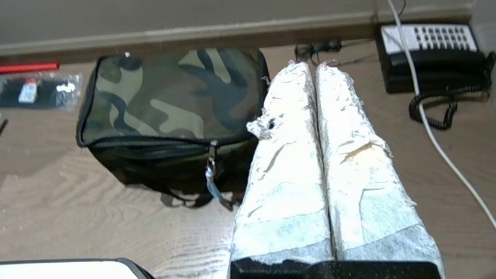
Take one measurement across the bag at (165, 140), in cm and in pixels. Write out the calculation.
True size ~ 26.3 cm
Opposite edges: (157, 190), (182, 52)
Size in the image = sqrt((182 - 157)**2 + (190 - 52)**2) = 140 px
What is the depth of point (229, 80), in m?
0.67
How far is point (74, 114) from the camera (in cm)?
87.4
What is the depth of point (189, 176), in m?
0.68
